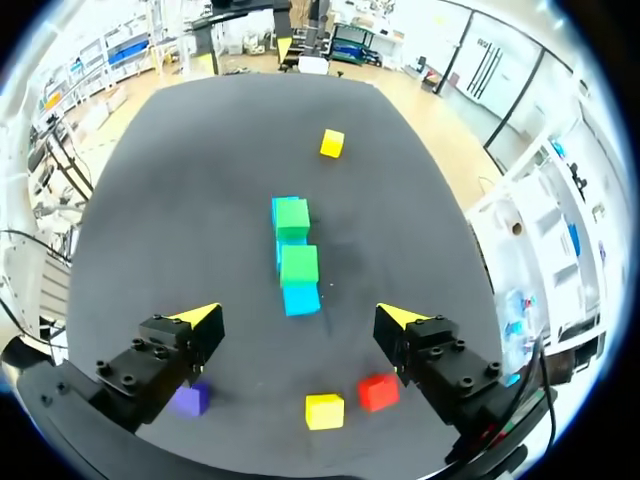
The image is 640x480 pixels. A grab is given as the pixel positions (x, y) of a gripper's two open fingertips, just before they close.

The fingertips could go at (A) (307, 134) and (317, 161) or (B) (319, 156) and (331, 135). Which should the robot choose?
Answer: B

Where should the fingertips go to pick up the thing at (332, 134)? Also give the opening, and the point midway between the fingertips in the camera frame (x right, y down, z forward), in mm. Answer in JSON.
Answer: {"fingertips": [[315, 143], [345, 151]], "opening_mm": 51, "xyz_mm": [41, -138, 322]}

